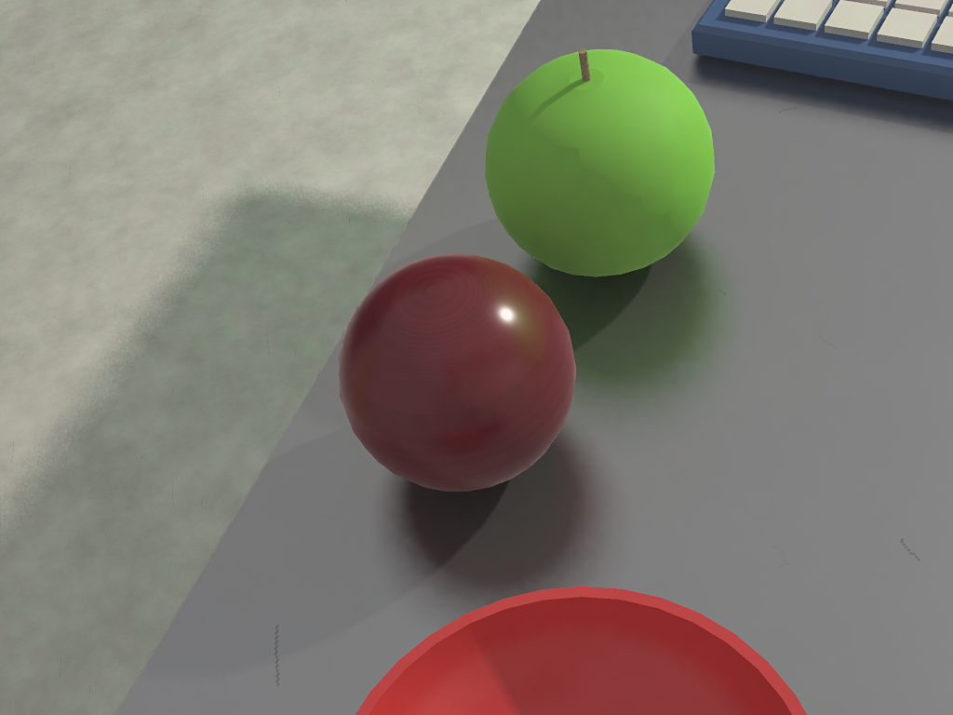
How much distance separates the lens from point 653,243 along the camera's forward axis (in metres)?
0.407

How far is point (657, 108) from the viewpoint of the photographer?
1.299 feet

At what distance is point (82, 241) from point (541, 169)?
1.272m

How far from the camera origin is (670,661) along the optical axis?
32.7 centimetres

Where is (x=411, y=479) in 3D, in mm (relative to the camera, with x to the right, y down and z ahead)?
(-18, 34, 368)

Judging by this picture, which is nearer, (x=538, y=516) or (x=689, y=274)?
(x=538, y=516)

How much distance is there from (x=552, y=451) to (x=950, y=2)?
0.752 feet

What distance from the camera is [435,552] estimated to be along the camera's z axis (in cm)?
38.0

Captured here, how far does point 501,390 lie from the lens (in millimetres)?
347

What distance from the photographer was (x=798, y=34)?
483mm

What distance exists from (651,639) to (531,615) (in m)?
0.030

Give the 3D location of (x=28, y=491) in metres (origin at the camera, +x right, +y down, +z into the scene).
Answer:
(-0.443, 0.132, 1.328)

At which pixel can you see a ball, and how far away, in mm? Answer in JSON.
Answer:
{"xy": [457, 372], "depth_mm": 344}

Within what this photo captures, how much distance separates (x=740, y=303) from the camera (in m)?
0.421

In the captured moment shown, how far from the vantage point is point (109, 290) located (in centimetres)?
150.6

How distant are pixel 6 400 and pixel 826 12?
113.3 cm

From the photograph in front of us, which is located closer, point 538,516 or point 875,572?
point 875,572

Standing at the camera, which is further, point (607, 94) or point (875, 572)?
point (607, 94)
